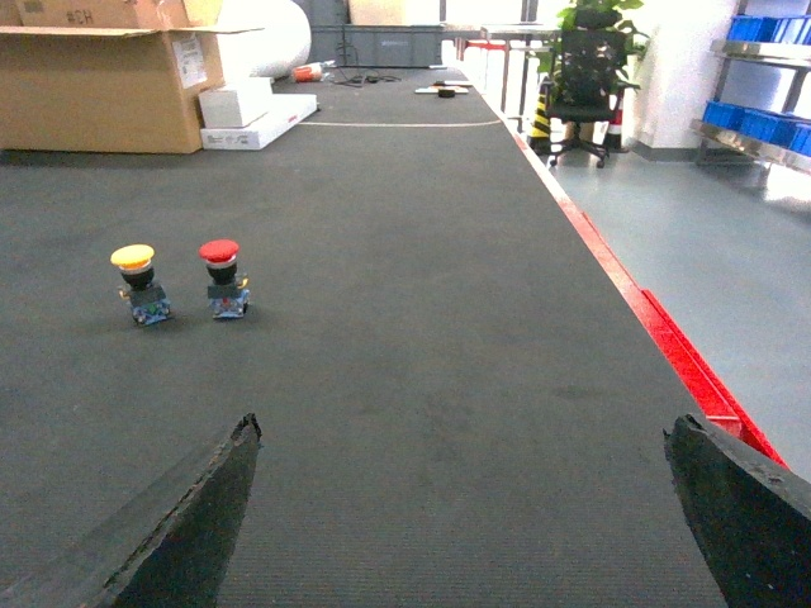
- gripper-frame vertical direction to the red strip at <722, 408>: down
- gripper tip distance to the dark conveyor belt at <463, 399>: 344 mm
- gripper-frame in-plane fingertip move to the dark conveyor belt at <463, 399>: right: 28 mm / down: 214 mm
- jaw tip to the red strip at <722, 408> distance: 425 mm
